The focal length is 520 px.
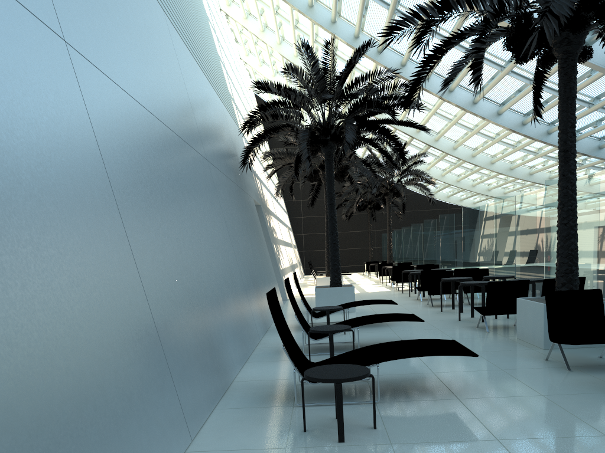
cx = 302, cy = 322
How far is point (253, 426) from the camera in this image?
182 inches

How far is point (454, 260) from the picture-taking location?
60.0 feet

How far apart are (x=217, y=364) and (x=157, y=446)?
7.38 feet

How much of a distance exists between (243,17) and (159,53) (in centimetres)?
1955

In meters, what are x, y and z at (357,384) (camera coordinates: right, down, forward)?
(0.62, 0.71, 5.86)

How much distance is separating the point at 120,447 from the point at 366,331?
7.12 m

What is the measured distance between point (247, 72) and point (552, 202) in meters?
30.8

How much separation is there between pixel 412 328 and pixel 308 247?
1123 inches

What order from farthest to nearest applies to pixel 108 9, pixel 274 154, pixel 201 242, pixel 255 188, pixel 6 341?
pixel 274 154, pixel 255 188, pixel 201 242, pixel 108 9, pixel 6 341

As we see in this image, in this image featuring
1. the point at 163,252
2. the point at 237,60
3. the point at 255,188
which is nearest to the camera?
the point at 163,252

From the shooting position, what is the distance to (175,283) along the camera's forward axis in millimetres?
5041

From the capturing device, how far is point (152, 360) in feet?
12.9

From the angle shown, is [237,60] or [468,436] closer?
[468,436]

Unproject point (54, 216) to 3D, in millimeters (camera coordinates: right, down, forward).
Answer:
(-1451, -618, 3015)

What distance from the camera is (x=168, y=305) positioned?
15.3ft

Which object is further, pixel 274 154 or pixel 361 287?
pixel 361 287

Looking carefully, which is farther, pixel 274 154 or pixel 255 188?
pixel 274 154

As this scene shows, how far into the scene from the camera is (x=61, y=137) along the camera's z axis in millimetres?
3391

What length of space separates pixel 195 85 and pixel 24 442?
9.17 m

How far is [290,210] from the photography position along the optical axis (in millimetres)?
37427

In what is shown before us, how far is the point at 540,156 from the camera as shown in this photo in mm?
21104

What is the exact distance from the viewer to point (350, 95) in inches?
463

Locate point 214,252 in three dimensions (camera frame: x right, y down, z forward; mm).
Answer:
(-1257, -998, 7330)
